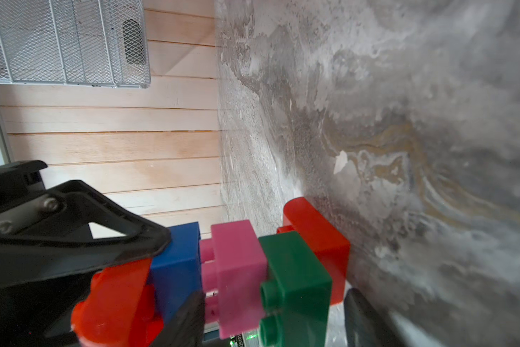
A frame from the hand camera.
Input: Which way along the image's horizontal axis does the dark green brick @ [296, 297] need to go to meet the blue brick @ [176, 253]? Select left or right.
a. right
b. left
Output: b
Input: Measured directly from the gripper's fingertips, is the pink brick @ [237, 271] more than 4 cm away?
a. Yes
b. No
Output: b
